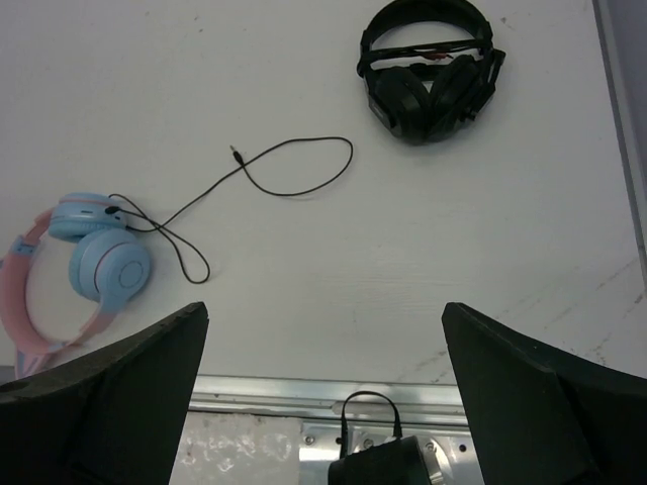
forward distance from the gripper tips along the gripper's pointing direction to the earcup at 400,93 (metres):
0.326
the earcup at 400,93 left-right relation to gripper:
right
